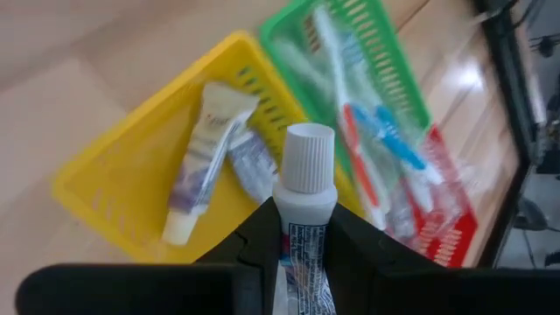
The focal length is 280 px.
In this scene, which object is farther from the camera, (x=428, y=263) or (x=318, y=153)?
(x=318, y=153)

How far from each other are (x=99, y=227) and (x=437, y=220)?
22.6 centimetres

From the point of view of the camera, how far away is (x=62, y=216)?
0.495 feet

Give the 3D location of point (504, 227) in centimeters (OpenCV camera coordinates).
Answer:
(38.7, 11.5, 47.8)

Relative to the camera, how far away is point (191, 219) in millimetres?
169

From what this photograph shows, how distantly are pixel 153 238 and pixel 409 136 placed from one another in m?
0.193

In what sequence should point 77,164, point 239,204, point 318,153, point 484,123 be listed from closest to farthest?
1. point 318,153
2. point 77,164
3. point 239,204
4. point 484,123

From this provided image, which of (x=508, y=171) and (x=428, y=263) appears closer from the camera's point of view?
(x=428, y=263)

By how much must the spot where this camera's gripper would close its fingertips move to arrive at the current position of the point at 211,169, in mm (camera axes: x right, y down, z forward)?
(-49, -13, 57)

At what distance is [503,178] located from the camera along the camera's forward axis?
508mm

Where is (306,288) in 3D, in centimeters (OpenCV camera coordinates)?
(1.0, 4.2, 9.4)

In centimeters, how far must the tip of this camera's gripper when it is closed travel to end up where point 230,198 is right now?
10.5

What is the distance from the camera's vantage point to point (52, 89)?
0.483 feet

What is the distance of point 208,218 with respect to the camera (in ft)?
0.643

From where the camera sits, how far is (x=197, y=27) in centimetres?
19.0

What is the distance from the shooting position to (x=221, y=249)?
6.5 cm

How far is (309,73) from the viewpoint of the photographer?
20.0cm

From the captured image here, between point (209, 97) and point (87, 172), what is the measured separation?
8.3cm

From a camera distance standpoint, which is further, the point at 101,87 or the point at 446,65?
the point at 446,65

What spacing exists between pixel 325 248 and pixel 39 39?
0.173 meters

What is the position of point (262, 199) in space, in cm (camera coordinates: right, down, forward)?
(-1.0, 2.7, 19.3)

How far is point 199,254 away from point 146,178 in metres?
0.062

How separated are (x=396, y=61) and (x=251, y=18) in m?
0.121

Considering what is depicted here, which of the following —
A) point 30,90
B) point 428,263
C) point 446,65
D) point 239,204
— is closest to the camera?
point 428,263

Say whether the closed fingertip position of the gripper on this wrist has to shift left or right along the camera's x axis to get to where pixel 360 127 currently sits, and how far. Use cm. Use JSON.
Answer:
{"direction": "right", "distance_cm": 4.8}

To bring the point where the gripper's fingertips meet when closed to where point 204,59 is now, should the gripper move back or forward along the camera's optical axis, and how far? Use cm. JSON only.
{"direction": "forward", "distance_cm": 2.9}

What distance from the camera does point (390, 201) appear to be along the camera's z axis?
0.201 meters
